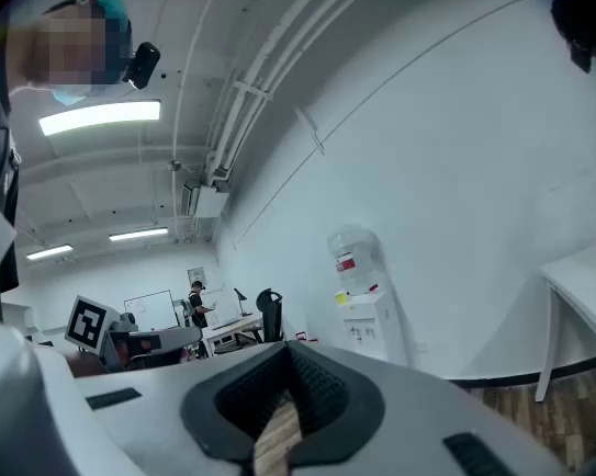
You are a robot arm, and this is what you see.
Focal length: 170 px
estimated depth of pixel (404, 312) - 0.969 m.
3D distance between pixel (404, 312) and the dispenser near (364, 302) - 0.365 m.
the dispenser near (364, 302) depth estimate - 0.908 m.
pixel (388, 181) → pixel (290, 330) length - 2.065 m.
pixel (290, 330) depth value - 2.051 m.
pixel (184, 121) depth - 1.854 m.
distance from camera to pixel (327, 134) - 1.339 m.
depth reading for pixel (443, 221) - 0.783 m.
